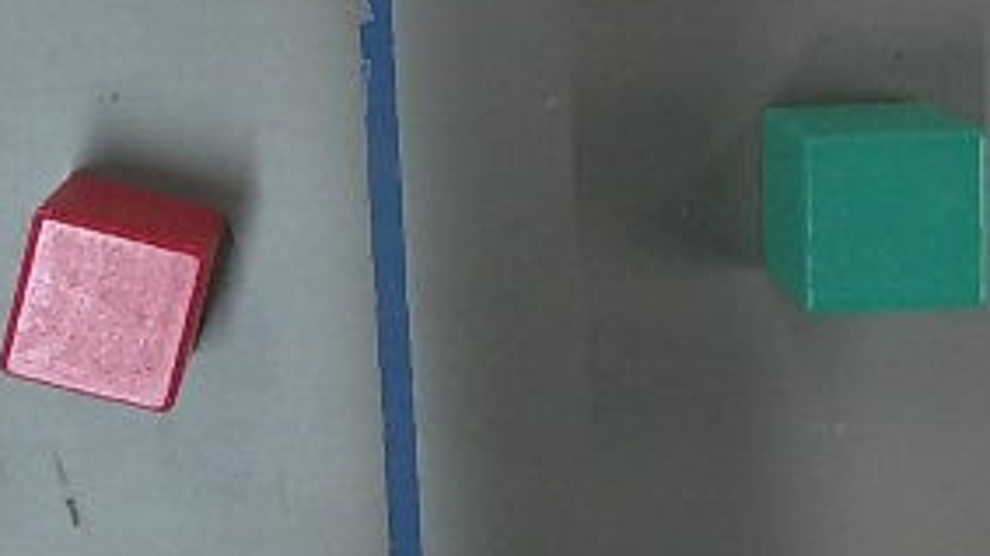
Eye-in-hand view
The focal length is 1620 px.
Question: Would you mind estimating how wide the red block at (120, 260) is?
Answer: Side to side, the width of the red block at (120, 260) is about 5.0 centimeters.

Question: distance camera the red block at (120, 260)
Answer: Relative to the camera, the red block at (120, 260) sits at a depth of 44.3 centimeters.

